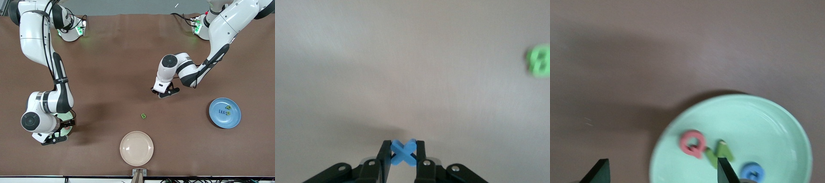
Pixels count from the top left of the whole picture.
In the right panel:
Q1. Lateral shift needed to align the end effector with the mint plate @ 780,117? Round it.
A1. 6 inches right, roughly.

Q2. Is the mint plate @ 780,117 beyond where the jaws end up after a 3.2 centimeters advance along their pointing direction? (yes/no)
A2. yes

